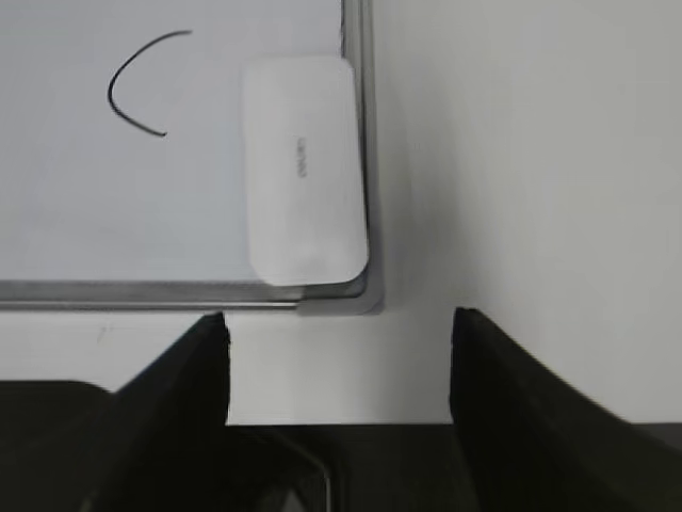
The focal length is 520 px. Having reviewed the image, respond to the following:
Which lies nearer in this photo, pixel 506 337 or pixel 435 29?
pixel 506 337

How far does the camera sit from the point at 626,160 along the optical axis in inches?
12.02

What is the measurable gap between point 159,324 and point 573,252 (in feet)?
0.78

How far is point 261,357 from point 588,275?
0.613ft

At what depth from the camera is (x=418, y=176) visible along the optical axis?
30.9 centimetres

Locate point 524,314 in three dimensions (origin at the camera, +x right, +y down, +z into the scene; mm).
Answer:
(100, 42, 289)

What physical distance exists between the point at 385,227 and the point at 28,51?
0.25 meters

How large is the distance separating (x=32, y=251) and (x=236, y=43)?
17.3cm

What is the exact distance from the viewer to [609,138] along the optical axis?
30.9cm

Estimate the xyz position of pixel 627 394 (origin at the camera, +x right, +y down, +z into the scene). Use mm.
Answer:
(149, 83, 277)

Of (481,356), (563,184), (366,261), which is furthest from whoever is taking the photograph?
(563,184)

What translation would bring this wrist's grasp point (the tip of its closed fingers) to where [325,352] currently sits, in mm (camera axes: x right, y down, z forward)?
(-9, 39, 168)

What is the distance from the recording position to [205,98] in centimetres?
32.1

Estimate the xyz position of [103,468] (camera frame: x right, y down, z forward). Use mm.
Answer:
(-30, 29, 65)

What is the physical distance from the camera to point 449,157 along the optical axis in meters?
0.31

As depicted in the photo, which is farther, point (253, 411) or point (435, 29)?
point (435, 29)

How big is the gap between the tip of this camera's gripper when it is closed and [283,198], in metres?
0.17

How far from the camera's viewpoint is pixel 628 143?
308 mm

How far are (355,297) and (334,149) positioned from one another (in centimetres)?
8.0

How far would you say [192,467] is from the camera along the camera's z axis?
0.09 meters

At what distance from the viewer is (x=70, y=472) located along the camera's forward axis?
64 mm

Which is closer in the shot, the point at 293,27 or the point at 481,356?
the point at 481,356

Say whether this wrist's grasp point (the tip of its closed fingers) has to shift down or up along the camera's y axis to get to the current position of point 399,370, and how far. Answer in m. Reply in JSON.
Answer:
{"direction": "down", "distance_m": 0.047}

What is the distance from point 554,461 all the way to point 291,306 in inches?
8.87

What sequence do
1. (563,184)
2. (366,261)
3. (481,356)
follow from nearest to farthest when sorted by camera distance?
(481,356)
(366,261)
(563,184)

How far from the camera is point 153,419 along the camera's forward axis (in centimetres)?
7.7

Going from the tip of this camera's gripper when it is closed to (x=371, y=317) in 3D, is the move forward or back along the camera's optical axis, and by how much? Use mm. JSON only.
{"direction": "forward", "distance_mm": 170}
